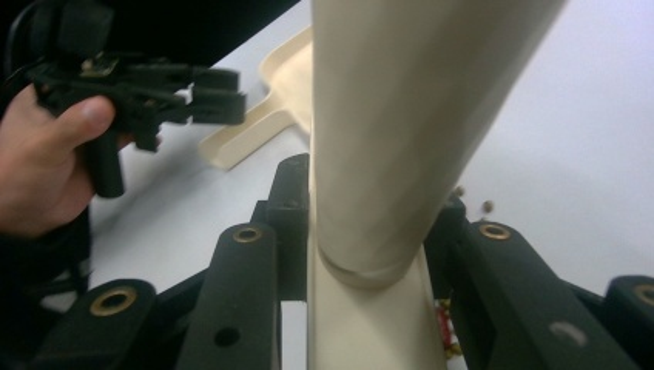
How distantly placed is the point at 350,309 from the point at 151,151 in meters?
0.23

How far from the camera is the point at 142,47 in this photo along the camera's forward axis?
48.2 cm

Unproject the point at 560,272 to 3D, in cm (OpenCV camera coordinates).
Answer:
(9.7, 3.6, 13.8)

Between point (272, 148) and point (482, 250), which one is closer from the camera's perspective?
point (482, 250)

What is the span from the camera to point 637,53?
0.18m

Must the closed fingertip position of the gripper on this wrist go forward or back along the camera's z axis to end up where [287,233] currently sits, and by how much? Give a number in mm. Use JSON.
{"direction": "back", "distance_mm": 30}

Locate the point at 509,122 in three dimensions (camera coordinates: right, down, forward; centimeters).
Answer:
(10.6, -3.6, 19.3)

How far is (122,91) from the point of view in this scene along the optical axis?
0.704 feet

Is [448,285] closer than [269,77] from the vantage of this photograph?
Yes

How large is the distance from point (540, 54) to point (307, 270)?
0.22 meters

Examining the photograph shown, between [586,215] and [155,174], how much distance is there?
0.34 m

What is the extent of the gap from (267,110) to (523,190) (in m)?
0.20

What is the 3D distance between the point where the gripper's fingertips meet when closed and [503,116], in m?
0.14

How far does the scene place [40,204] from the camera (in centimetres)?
24.3

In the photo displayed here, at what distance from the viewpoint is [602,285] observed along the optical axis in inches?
5.11

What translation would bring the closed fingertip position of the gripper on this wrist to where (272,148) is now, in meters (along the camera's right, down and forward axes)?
(-0.053, -0.036, 0.160)

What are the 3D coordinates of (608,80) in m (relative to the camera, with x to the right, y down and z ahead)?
(0.155, -0.057, 0.182)

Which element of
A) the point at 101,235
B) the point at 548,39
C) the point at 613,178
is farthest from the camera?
the point at 101,235

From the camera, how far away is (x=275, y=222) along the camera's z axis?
3.22 inches

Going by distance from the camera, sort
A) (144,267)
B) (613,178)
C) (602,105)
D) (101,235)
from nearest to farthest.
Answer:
(613,178), (602,105), (144,267), (101,235)

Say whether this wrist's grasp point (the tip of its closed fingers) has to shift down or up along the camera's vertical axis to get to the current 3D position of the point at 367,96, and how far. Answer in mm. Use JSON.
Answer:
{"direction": "up", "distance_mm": 18}

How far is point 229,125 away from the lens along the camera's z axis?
0.26 metres

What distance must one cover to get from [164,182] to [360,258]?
0.29m

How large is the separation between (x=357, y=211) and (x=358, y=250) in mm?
11

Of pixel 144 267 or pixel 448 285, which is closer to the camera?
pixel 448 285

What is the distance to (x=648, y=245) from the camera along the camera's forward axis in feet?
0.43

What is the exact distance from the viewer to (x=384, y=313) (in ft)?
0.24
